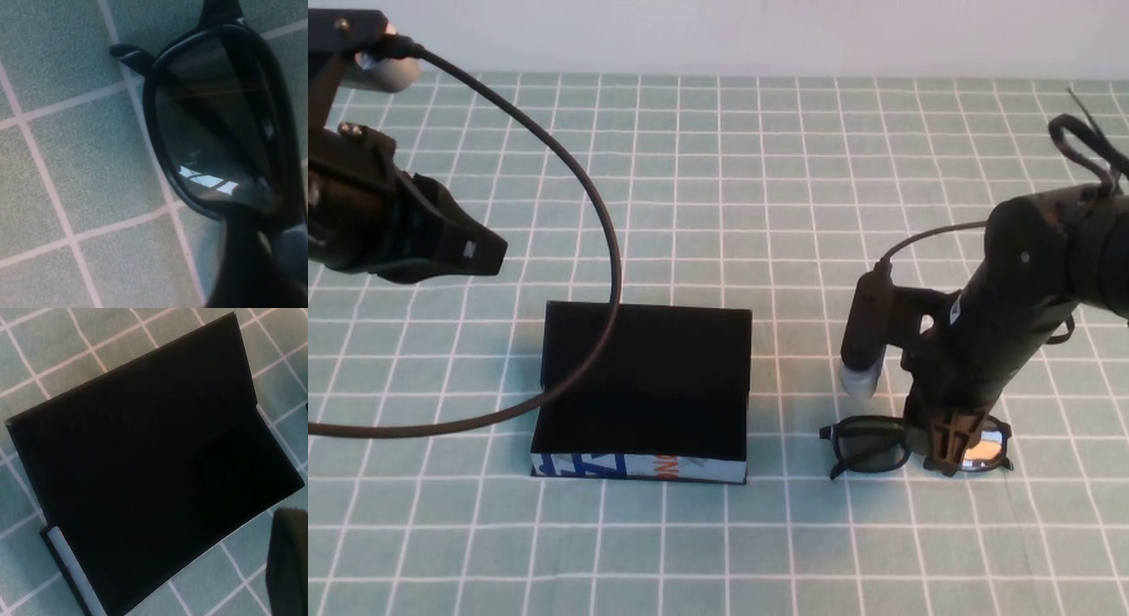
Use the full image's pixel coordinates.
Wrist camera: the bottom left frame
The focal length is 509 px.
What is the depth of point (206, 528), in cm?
32.3
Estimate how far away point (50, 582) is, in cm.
31.3
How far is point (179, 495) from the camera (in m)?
0.321
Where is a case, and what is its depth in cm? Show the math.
Pixel: (149, 483)
Opposite edges: (42, 529), (264, 423)
Size in pixels = sqrt((264 - 42)^2 + (529 - 423)^2) = 246 px
True size ≈ 16.7 cm
Distance from the camera = focal length * true size / size in pixels = 509 * 16.7 / 246 = 34.6 cm
